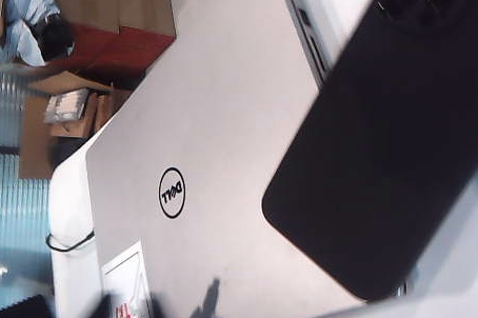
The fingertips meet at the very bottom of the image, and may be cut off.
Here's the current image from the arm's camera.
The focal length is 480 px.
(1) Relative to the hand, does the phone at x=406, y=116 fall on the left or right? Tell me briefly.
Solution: The phone at x=406, y=116? right.
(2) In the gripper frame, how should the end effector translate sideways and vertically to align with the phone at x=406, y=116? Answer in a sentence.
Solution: You'd move 108mm right and 26mm down.
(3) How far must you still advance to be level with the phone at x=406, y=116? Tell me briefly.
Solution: 124mm forward.
